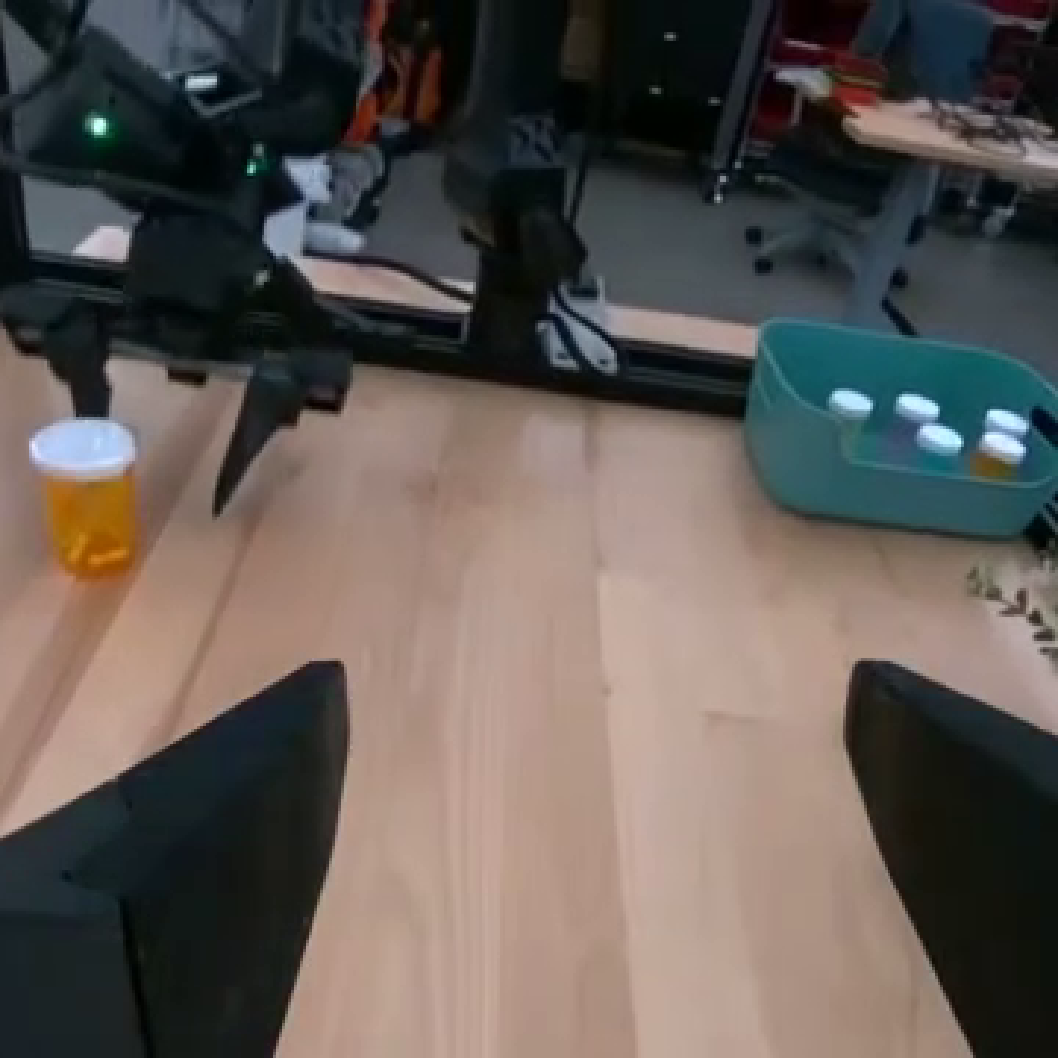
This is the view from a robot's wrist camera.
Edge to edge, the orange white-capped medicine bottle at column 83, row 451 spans 39 mm.
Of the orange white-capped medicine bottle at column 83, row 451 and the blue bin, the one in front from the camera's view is the orange white-capped medicine bottle.
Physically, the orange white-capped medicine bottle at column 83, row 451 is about 75 mm in length.
